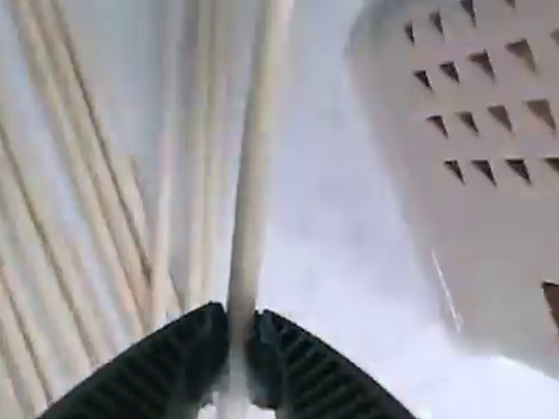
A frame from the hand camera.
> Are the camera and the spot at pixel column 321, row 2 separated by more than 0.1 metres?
Yes.
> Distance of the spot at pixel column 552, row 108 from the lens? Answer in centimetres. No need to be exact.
About 18 centimetres.
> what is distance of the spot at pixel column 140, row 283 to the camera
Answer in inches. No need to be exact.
About 9 inches.
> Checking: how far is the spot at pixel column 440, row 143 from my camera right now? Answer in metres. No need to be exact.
About 0.24 metres.
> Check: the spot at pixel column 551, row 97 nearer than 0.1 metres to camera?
No.
